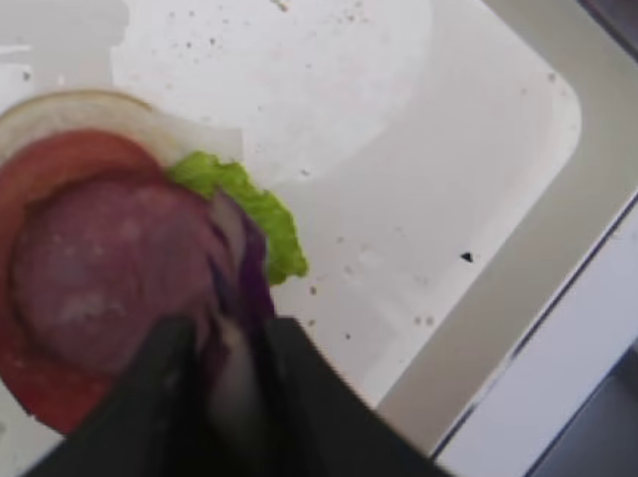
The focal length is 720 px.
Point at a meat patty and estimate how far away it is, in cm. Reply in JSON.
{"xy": [103, 273], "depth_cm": 17.3}
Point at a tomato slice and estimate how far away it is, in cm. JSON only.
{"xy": [9, 215], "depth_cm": 17.8}
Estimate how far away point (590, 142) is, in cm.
23.3
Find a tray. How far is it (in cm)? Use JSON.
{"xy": [547, 252], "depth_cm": 22.8}
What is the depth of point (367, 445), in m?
0.078
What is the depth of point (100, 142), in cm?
18.5
